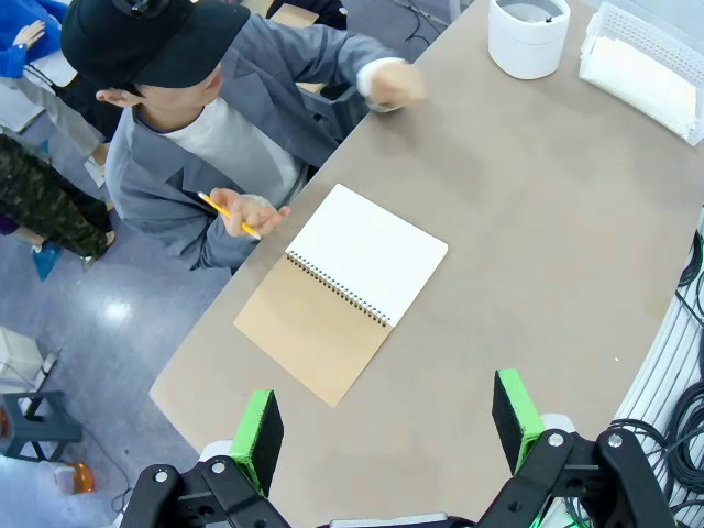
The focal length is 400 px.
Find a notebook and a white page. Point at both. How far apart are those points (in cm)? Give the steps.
Notebook: at (348, 277), depth ≈ 58.4 cm
White page: at (370, 250), depth ≈ 59.0 cm
Gap across the image ≈ 5.2 cm
Depth gap = 59.0 − 58.4 = 0.6 cm
Distance = √(gap across the image² + depth gap²) = √(5.2² + 0.6²) = 5.2 cm
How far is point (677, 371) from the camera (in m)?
0.546
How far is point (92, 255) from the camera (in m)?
1.751
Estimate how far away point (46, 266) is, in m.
1.877
